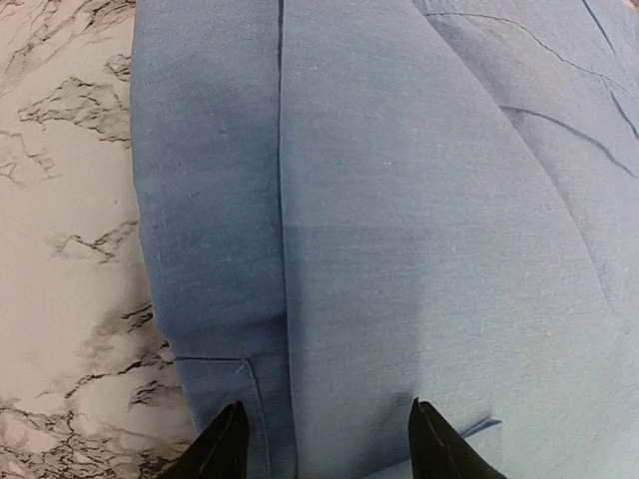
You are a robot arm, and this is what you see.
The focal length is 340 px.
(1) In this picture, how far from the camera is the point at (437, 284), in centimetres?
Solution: Approximately 10.3 centimetres.
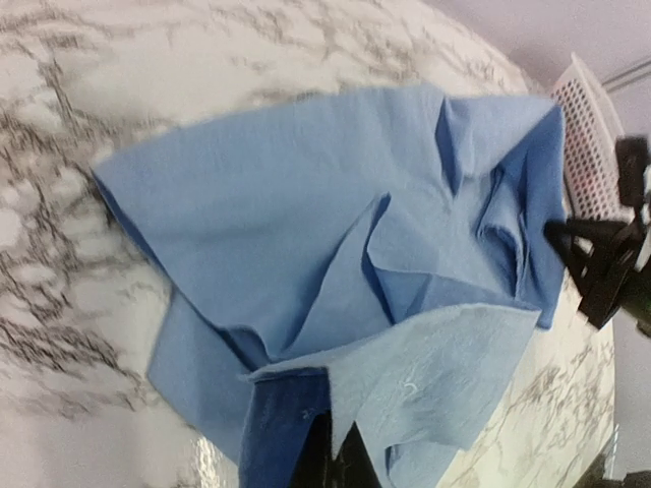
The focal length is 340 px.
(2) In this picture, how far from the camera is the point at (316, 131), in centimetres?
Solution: Approximately 21.1 centimetres.
